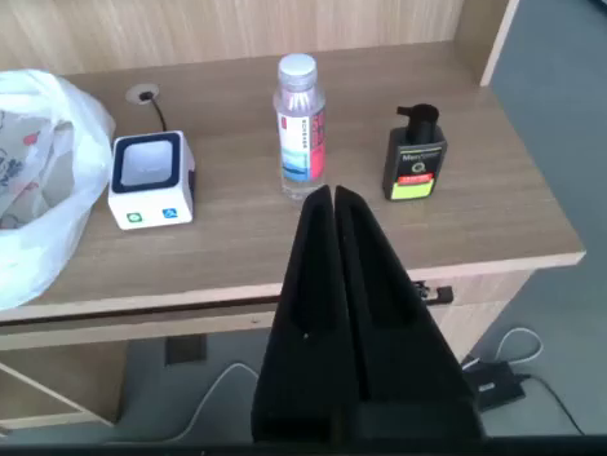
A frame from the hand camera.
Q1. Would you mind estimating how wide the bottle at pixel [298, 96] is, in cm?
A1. 5.4

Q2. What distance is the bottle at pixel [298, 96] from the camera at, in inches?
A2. 17.9

